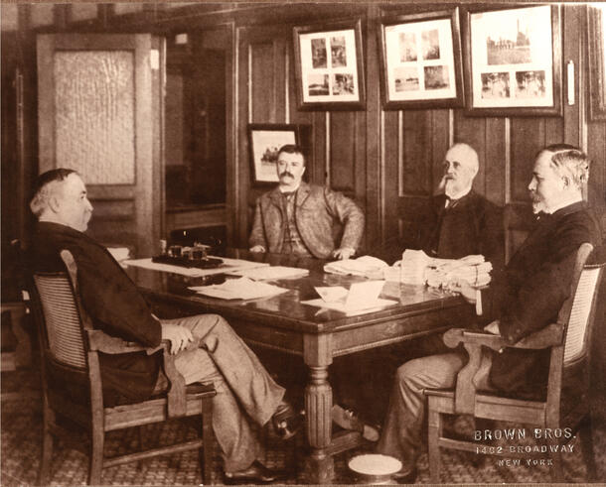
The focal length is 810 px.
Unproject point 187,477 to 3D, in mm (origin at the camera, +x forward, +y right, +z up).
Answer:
(3078, -442, -895)

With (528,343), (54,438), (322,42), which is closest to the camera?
(528,343)

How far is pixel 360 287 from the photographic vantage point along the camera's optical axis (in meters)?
2.88

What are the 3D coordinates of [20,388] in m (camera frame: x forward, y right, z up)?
(4.20, -1.47, -0.76)

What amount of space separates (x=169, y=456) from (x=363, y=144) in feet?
7.85

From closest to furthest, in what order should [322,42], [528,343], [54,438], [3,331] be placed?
[528,343], [54,438], [3,331], [322,42]

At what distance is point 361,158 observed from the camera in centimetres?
495

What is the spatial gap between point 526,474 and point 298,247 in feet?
6.95

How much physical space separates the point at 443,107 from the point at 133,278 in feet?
6.44

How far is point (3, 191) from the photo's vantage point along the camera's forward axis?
5875 mm

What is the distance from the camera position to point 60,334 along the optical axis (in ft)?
9.38

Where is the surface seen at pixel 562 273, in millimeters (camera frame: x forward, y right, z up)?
(2639, 850, -97)

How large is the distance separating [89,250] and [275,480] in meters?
1.09

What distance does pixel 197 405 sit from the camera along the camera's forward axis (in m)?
2.93

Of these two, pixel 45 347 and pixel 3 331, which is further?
pixel 3 331

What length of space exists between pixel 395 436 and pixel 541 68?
195 cm

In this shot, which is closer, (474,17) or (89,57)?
(474,17)

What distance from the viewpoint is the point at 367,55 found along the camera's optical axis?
189 inches

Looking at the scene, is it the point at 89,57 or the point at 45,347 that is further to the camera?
the point at 89,57

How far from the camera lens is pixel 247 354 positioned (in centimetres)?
299

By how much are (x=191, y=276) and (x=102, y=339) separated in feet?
2.92

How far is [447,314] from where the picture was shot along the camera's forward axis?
3.06m

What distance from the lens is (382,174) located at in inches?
191
